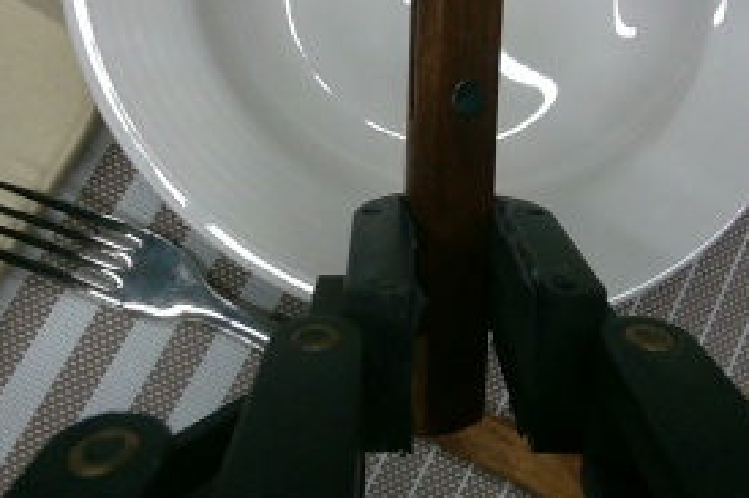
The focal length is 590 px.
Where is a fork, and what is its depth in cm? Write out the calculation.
Location: (126, 265)
Edges: (104, 302), (134, 226)
Apparent size = √((134 - 104)² + (302 - 226)²) = 82 px
Physical size ≈ 2.4 cm
Distance from the camera = focal length × physical size / apparent size = 590 × 2.4 / 82 = 17.3 cm
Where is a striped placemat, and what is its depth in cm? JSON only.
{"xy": [58, 363], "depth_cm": 17.0}
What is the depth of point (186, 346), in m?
0.175
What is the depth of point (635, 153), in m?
0.169
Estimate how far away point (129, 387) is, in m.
0.172
